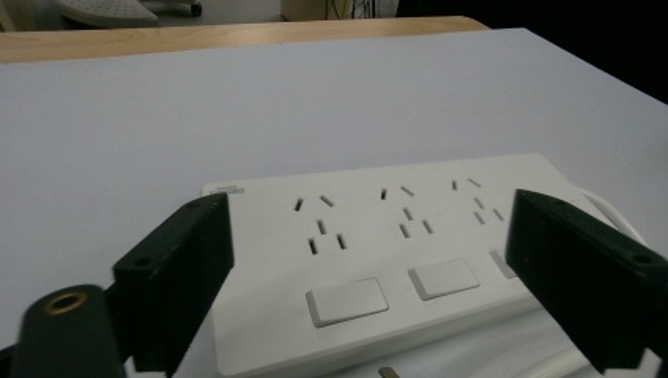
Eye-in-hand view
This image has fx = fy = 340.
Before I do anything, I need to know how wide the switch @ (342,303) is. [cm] 1.3 centimetres
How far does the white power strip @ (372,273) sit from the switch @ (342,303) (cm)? 2.0 centimetres
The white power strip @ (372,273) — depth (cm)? 13.9 centimetres
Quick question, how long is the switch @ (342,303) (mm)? 30 millimetres
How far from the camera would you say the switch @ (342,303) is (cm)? 12.7 centimetres
